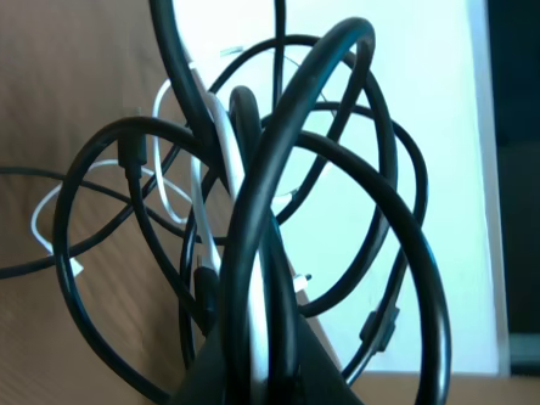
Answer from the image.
depth to the surface at (x=88, y=202) (centimeters) ... 36.9
the surface at (x=111, y=236) depth (from camera) (centimeters) ... 38.8
the surface at (x=499, y=399) vs the surface at (x=378, y=1) farther ... surface at (x=499, y=399)
camera depth of the surface at (x=466, y=304) (centimeters) ... 76.2
depth of the surface at (x=515, y=214) (centimeters) ... 69.0
